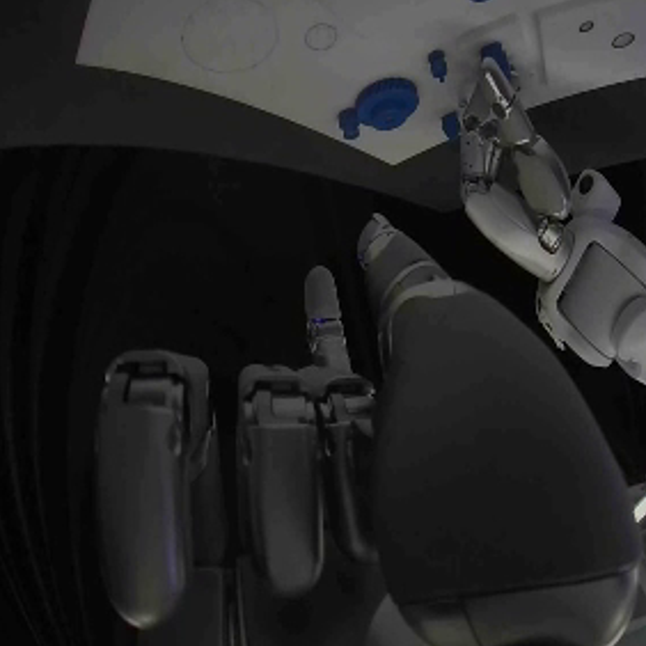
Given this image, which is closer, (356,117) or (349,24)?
(349,24)

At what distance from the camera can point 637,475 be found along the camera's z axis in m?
0.70

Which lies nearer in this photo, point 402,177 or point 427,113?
point 427,113

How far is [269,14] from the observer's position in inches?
6.26

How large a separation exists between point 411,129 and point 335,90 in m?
0.13

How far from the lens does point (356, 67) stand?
221mm

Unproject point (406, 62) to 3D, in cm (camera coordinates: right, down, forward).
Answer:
(6.2, -17.9, 22.0)

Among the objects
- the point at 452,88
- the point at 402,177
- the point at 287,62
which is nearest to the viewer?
the point at 287,62

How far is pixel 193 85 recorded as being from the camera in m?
0.21

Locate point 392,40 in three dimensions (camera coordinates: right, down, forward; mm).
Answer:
(44, -175, 194)

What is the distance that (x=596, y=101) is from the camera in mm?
247

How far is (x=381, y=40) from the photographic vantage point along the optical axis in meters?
0.19

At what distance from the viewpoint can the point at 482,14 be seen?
162 millimetres

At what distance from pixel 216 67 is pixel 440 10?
0.16m

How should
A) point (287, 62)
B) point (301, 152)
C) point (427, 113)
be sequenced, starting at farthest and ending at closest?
1. point (301, 152)
2. point (427, 113)
3. point (287, 62)

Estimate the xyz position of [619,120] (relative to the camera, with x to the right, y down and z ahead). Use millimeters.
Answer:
(431, -263, 278)

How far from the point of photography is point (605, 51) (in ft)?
0.52

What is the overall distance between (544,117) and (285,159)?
0.35 metres

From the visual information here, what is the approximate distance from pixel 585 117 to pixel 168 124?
51.7 cm

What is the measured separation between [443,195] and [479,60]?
1.599 feet

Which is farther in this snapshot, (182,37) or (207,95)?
(207,95)

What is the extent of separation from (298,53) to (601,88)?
0.34 m

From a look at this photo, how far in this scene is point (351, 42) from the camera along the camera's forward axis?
19.3 centimetres
